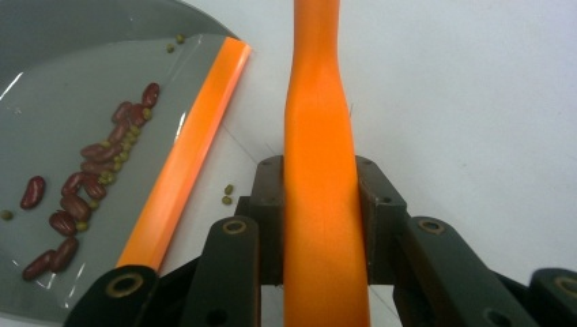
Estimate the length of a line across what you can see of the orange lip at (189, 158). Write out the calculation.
Real size ≈ 1.7 cm
Endpoints: (170, 150), (201, 164)
Size in pixels = √((201 - 170)² + (164 - 150)²) = 34 px
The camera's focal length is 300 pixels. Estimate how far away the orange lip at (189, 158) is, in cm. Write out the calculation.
Depth = focal length × real size / size in pixels = 300 × 1.7 / 34 = 15.0 cm
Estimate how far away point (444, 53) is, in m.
0.202
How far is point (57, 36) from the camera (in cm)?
19.3
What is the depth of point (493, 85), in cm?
18.9
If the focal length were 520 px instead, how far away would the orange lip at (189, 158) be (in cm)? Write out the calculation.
Depth = focal length × real size / size in pixels = 520 × 1.7 / 34 = 26.0 cm
